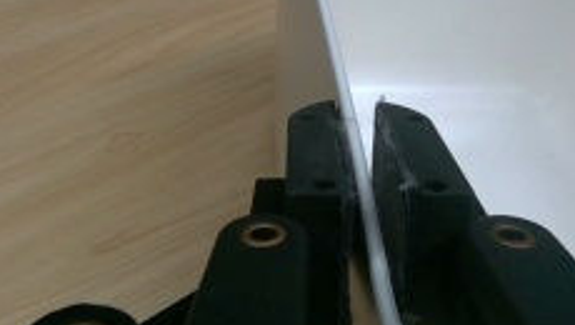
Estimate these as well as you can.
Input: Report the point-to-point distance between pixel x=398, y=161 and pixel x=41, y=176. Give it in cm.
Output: Somewhere around 23.2 cm.
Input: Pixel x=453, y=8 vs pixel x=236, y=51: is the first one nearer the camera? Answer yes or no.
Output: Yes
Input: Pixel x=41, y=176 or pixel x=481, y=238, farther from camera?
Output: Pixel x=41, y=176 is the more distant one.
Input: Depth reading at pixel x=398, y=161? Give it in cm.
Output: Estimated at 8.4 cm.
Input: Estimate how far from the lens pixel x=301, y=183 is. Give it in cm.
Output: 8.1 cm or so.
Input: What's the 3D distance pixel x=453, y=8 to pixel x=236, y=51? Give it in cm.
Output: Best guess: 13.8 cm.
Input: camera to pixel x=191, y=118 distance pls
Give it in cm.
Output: I'd say 30.3 cm.
